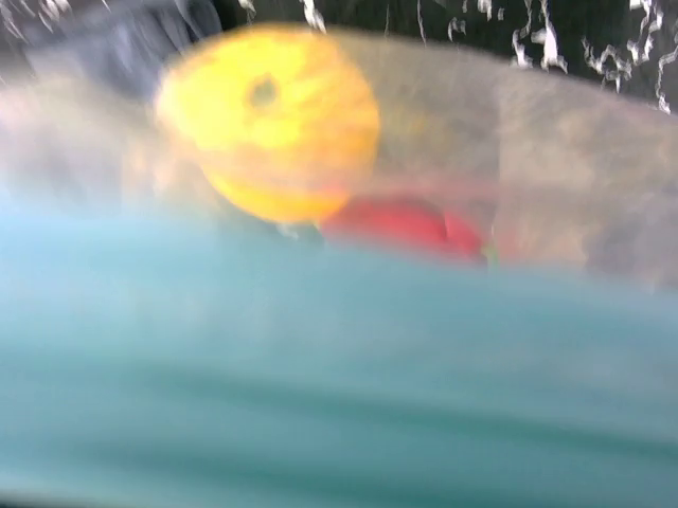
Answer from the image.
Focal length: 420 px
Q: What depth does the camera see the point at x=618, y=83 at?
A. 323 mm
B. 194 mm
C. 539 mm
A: B.
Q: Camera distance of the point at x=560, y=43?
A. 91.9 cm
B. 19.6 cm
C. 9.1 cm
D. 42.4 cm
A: B.
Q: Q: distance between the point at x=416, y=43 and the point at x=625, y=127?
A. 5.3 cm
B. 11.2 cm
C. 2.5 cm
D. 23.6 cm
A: B.
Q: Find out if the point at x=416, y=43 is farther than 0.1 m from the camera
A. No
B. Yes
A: B.
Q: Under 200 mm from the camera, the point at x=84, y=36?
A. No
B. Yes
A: A.
